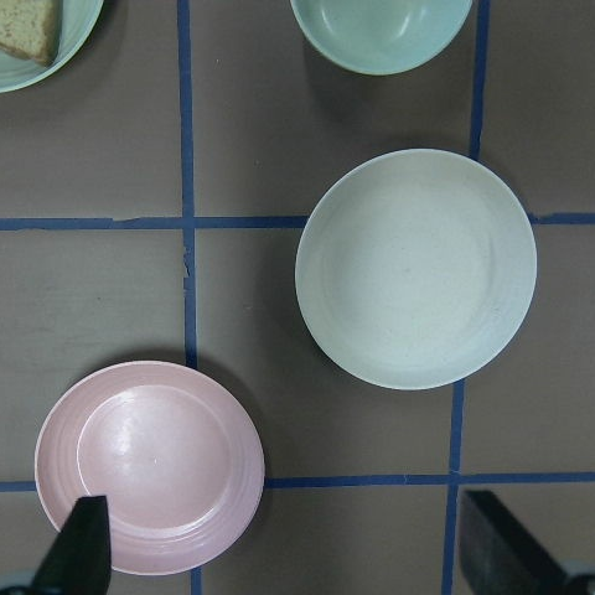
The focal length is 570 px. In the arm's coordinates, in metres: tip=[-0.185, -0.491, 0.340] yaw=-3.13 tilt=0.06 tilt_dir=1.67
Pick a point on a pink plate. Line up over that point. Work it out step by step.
Pink plate: at (149, 434)
Spot straight below the gripper: (248, 297)
Offset right in the picture ~ -0.092 m
Offset up in the picture ~ -0.128 m
Picture right, in the arm's axes = (cos(yaw), sin(yaw)) = (cos(-3.13), sin(-3.13)) = (-1.000, -0.012)
Picture up, in the arm's axes = (-sin(yaw), cos(yaw)) = (0.012, -1.000)
Move = offset right * picture right + offset up * picture up = -0.092 * (-1.000, -0.012) + (-0.128) * (0.012, -1.000) = (0.090, 0.129) m
Target = tip + move = (-0.185, -0.491) + (0.090, 0.129) = (-0.095, -0.362) m
Distance to move = sqrt(0.090**2 + 0.129**2) = 0.157 m
Lined up before the move (within 0.02 m)? 0.157 >= 0.02, so no
